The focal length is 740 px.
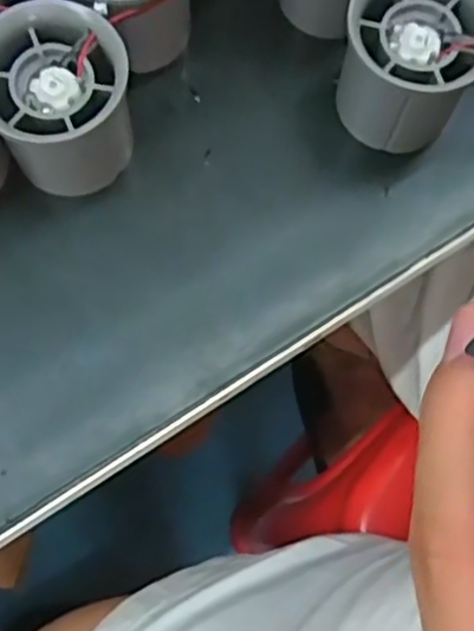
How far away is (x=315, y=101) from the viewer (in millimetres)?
327

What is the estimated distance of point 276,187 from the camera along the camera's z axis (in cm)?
31.7

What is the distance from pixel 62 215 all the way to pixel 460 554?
23.0 centimetres

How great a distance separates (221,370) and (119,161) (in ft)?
0.323

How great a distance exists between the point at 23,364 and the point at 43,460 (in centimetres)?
3.9

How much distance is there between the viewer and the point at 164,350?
11.70 inches

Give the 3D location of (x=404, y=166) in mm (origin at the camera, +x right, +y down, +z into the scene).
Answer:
(72, -64, 322)

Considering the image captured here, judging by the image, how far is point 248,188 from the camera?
0.316m

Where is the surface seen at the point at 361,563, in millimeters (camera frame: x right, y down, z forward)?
(78, 157, 466)

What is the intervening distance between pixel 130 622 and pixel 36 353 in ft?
0.813

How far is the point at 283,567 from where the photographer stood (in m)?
0.492

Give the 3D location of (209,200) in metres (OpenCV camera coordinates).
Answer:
(-0.012, -0.048, 0.316)

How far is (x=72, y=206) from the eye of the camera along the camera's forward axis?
0.312 m

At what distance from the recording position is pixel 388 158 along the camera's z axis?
322mm

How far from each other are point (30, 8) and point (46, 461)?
167mm

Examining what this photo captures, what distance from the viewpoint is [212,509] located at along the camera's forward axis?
3.322 feet

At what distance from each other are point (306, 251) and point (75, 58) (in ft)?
0.383

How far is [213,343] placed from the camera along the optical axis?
11.76 inches
